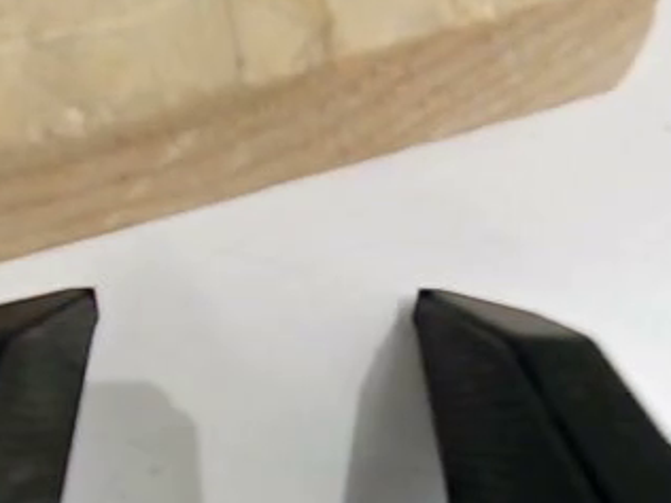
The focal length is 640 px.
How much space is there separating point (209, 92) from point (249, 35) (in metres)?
0.012

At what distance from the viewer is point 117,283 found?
104 mm

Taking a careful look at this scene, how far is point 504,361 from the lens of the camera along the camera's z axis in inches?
2.94

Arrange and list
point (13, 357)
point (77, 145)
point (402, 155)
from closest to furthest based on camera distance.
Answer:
point (13, 357) → point (77, 145) → point (402, 155)

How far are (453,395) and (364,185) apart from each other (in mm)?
42

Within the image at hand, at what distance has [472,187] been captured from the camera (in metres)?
0.117

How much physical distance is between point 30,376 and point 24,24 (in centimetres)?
5.9

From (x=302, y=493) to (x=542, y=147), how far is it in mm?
73

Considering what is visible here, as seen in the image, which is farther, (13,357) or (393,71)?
(393,71)

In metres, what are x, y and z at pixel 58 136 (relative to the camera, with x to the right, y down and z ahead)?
(-0.040, -0.017, 0.090)

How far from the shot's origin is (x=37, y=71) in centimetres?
9.4

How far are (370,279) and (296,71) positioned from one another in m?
0.035

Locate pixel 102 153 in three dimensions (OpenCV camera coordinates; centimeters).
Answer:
(-3.5, -1.5, 9.5)

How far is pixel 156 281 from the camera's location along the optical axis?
10.5cm

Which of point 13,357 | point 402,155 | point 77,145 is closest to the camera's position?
point 13,357

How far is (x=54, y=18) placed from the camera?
9.9 centimetres

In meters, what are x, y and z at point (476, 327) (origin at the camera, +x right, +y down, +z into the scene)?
(0.017, 0.010, 0.084)

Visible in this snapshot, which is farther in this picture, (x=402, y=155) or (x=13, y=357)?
(x=402, y=155)

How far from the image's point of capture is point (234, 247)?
109 millimetres

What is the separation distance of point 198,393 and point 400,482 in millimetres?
33

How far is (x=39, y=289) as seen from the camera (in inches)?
4.06

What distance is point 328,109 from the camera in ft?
0.345

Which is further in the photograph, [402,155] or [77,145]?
[402,155]
